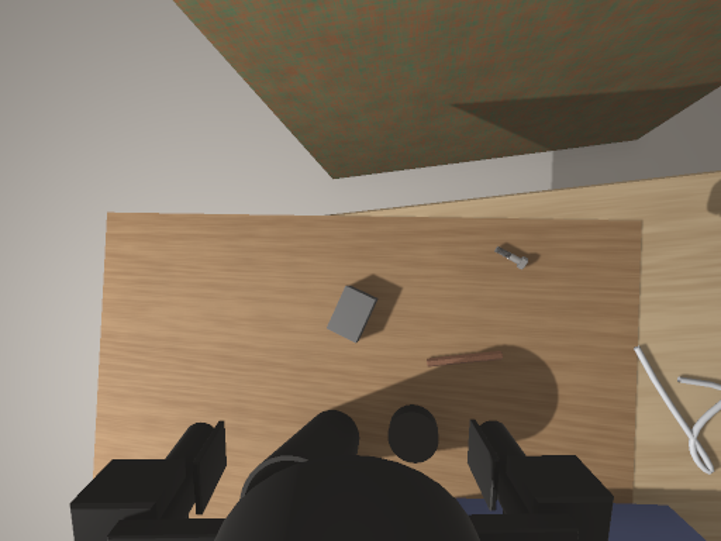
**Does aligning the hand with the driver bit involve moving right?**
yes

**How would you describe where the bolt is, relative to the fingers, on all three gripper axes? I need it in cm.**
14 right, 5 up, 17 forward

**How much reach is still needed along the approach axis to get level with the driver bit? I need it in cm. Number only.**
16

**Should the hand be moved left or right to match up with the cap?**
right

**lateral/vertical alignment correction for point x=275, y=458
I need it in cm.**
5 left, 6 down

